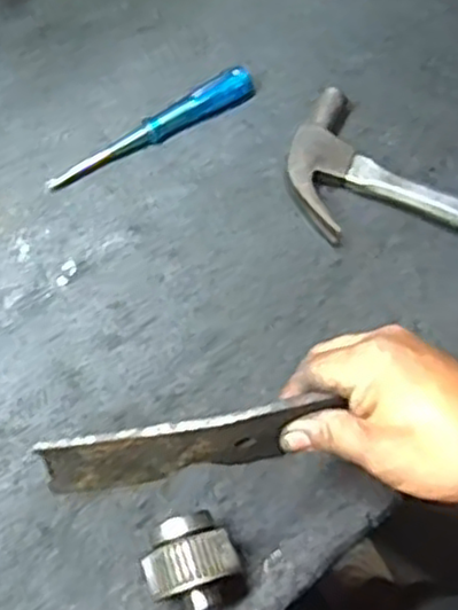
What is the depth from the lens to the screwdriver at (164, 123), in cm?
69.7
